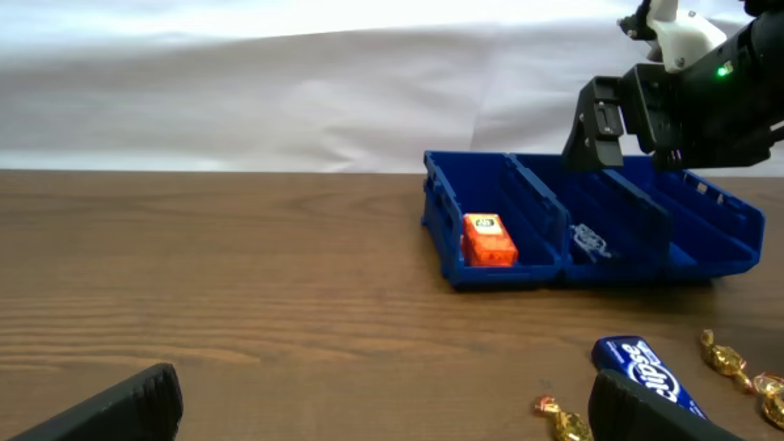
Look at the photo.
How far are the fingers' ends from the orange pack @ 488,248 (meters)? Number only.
0.311

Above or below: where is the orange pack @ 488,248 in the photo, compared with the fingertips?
above

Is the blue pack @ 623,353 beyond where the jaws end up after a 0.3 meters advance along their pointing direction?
no

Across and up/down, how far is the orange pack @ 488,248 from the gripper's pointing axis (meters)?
right: 0.085; down: 0.109

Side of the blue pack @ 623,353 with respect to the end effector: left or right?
right

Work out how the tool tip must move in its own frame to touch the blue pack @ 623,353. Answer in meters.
right: 0.171; down: 0.142; forward: 0.181

